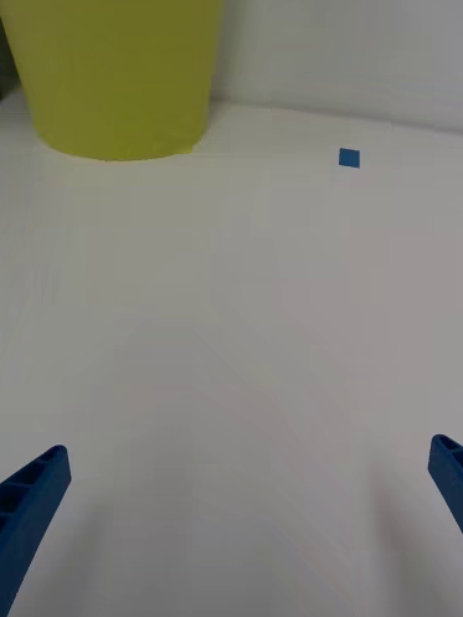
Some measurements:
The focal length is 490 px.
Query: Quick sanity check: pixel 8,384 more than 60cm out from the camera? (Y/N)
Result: N
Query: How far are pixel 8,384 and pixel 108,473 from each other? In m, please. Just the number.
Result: 0.071
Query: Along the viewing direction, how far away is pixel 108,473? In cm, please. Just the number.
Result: 20.2
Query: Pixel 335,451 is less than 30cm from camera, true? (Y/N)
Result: Y
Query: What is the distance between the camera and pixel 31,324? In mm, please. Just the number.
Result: 264
